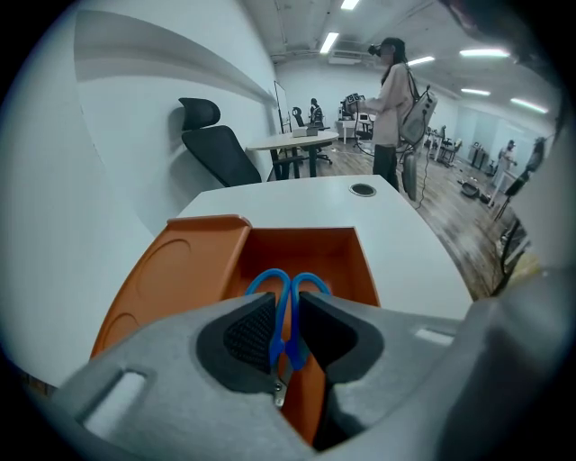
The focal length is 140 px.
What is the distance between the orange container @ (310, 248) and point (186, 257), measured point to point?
about 15 cm
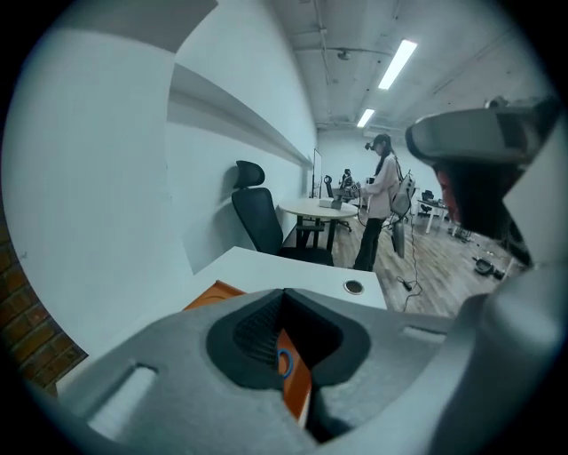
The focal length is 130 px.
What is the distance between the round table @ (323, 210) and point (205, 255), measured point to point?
about 114 cm
